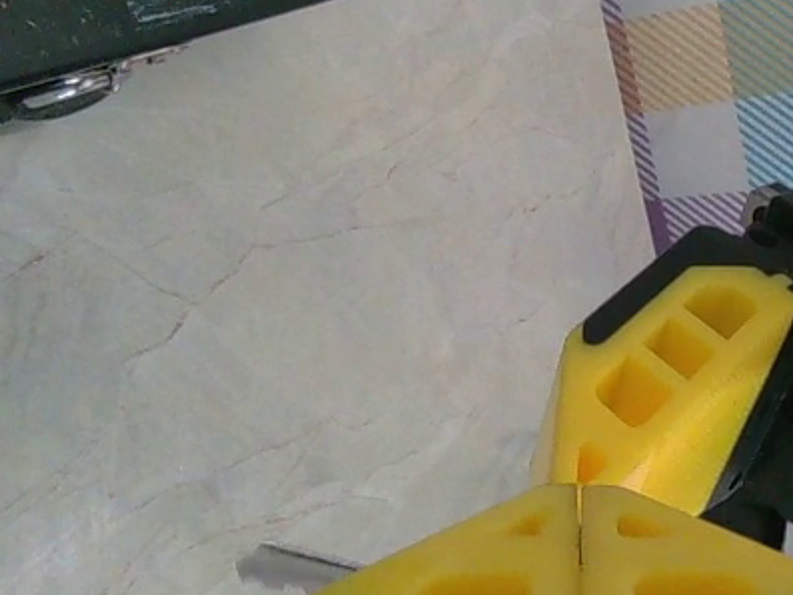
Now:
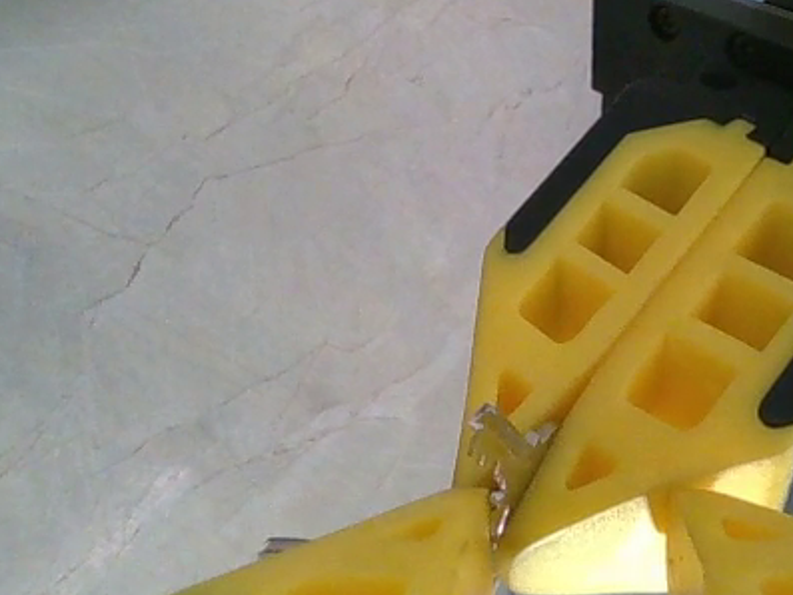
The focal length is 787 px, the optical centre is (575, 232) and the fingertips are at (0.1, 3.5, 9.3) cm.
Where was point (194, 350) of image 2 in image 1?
[214, 410]
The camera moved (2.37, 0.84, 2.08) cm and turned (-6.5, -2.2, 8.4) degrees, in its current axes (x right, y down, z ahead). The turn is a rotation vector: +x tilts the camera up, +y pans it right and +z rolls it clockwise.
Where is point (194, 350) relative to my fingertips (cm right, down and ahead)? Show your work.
Match in image 1: (214, 410)
Lens distortion: small
Corrected for the turn = (214, 410) rotated by (6.5, 2.2, -8.4) degrees = (280, 363)
Parallax in x = 280 - 194 = 86 px
Pixels from centre = 280 - 575 = -295 px
Depth = (focal length * move right - pixels from centre * move ahead) / parallax = (787 * 2.37 - (-295) * 2.08) / 86 = (1865.19 - (-613.6)) / 86 = 2478.79 / 86 = 28.8 cm
Right of the camera ≈ -14.1 cm
Down from the camera ≈ 4.4 cm
From the fingertips = (right, down, depth) - fingertips = (-14.1, 4.4, 28.8) - (0.1, 3.5, 9.3) = (-14.2, 0.9, 19.5) cm
Between the fingers? no
